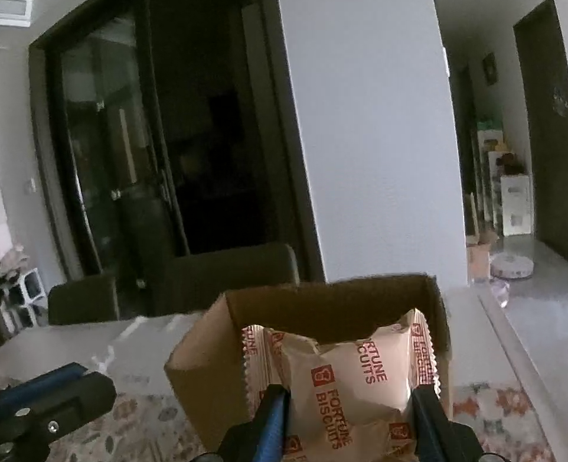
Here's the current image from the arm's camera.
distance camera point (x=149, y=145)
about 1697 mm
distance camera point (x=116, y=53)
about 1638 mm
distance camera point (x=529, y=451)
about 236 mm
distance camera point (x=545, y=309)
about 1665 mm
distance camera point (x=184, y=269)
about 877 mm
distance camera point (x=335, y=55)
about 1280 mm
